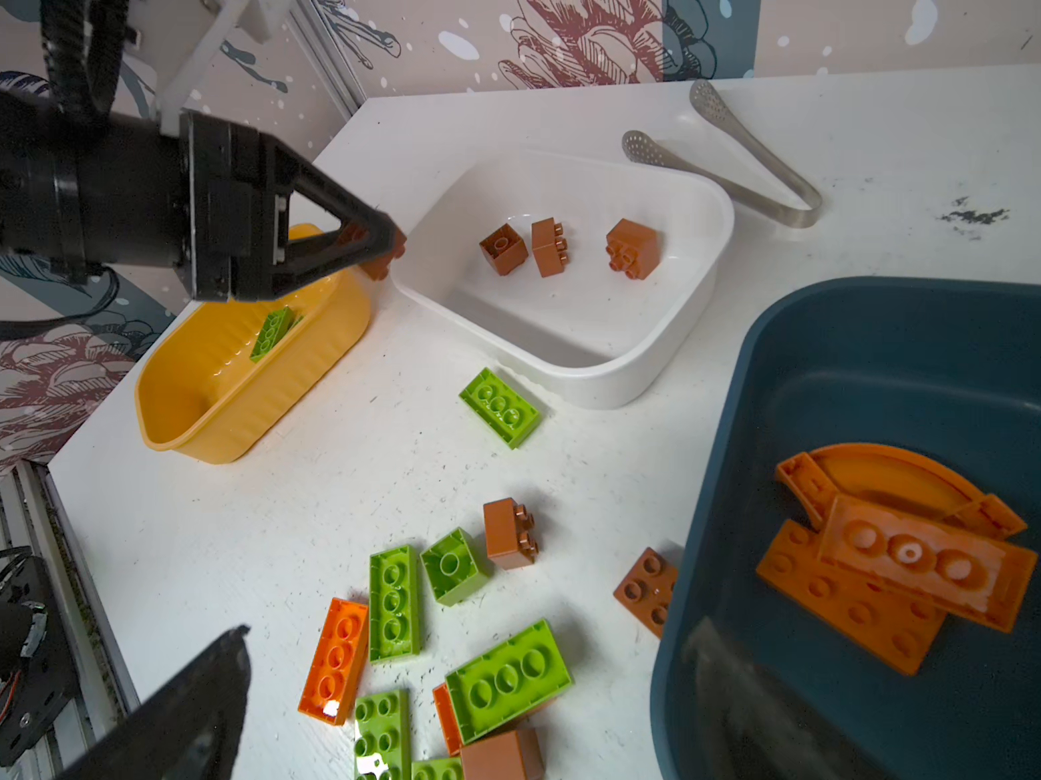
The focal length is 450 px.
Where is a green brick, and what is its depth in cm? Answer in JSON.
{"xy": [518, 674], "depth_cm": 23.5}
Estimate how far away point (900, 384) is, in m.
0.246
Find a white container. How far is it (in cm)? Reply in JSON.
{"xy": [585, 332], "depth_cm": 35.0}
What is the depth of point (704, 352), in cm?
30.6
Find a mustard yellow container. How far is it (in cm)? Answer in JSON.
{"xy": [202, 376], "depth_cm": 51.8}
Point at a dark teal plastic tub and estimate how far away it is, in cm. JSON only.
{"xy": [973, 374], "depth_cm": 22.6}
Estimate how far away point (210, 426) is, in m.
0.398
